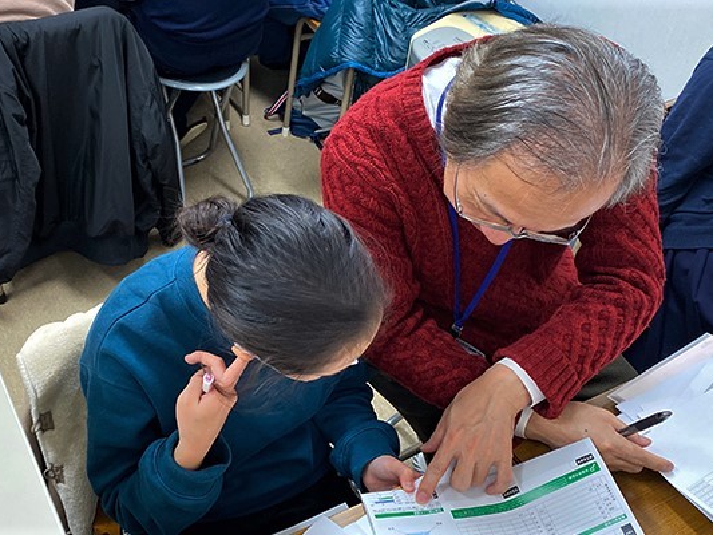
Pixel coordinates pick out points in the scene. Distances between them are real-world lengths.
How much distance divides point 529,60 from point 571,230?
0.86ft

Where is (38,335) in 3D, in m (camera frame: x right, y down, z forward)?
(-0.41, 0.09, 1.03)

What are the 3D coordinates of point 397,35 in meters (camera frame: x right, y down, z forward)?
(0.13, -0.71, 2.44)

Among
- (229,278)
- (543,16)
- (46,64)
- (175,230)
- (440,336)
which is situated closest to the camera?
(229,278)

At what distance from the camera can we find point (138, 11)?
215cm

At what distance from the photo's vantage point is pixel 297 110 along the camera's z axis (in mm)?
2667

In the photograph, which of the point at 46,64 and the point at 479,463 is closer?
the point at 479,463

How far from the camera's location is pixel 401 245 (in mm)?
1164

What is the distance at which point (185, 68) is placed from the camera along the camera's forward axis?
7.20ft

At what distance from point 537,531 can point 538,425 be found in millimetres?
170

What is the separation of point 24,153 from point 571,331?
129 centimetres

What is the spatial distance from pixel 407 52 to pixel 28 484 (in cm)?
210

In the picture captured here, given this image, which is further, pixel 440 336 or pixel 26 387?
pixel 440 336

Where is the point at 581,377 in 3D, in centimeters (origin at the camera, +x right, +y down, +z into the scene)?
(33, 16, 115)

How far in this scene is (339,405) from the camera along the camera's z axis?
1235 mm

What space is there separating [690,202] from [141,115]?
4.20 feet

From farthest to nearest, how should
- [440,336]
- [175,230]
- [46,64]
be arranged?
[46,64]
[440,336]
[175,230]

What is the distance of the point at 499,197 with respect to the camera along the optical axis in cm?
91

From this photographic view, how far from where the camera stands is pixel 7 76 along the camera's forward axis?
1.69 m

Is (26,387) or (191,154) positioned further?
(191,154)

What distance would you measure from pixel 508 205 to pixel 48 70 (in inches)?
50.4

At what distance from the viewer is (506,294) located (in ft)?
4.20

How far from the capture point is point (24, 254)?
2.07m
